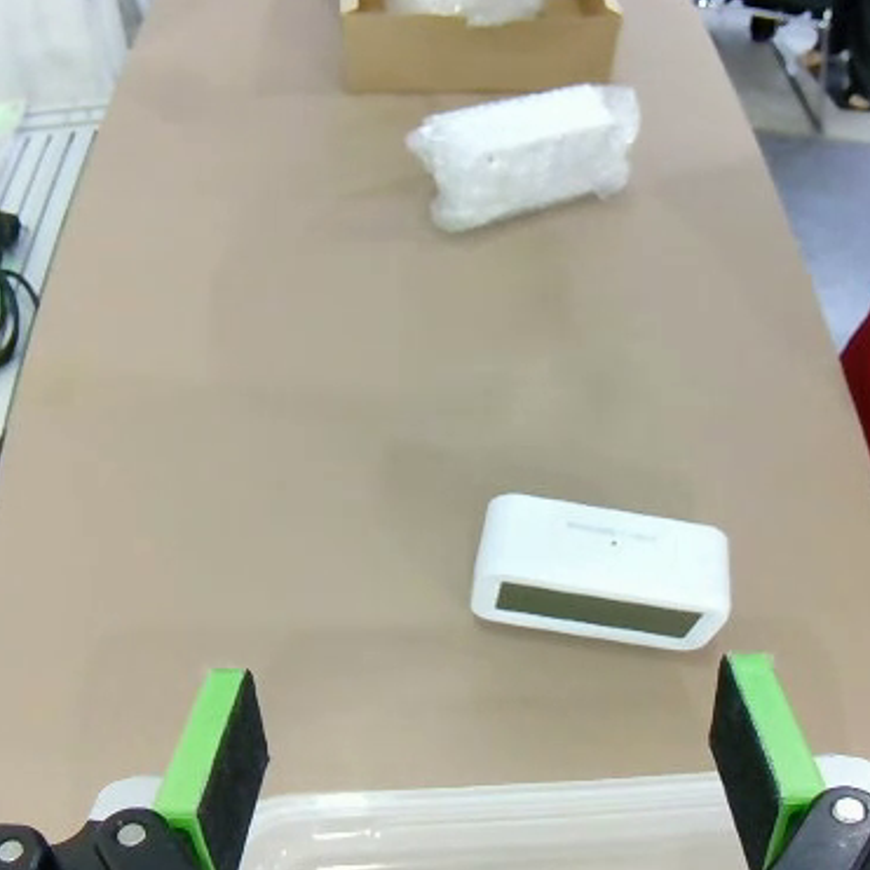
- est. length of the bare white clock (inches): 5
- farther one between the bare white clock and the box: box
